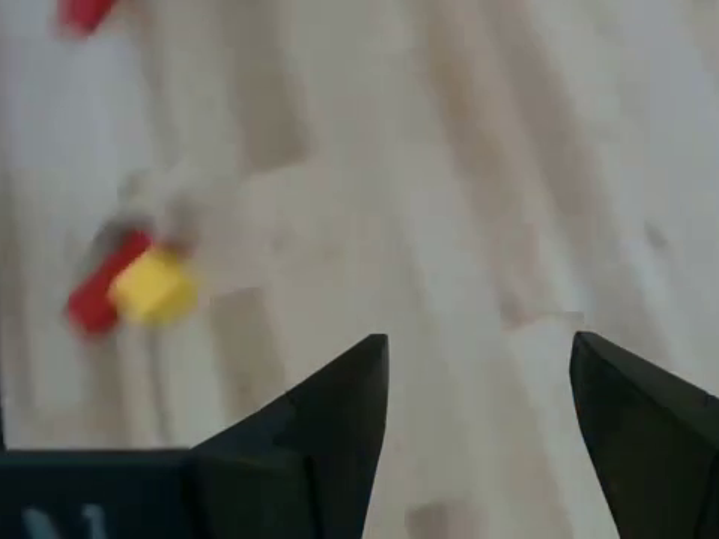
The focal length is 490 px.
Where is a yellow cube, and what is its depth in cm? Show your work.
Location: (153, 291)
Opposite edges: (130, 264), (175, 318)
Span in the image = √((175 - 130)² + (318 - 264)²) = 70 px
Real span ≈ 4.1 cm
Distance = focal length · real span / span in the image = 490 · 4.1 / 70 = 28.7 cm
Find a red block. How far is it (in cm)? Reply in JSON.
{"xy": [90, 309], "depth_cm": 29.8}
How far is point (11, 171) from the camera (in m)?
0.34
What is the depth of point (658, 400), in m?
0.07
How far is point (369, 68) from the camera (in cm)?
33.3
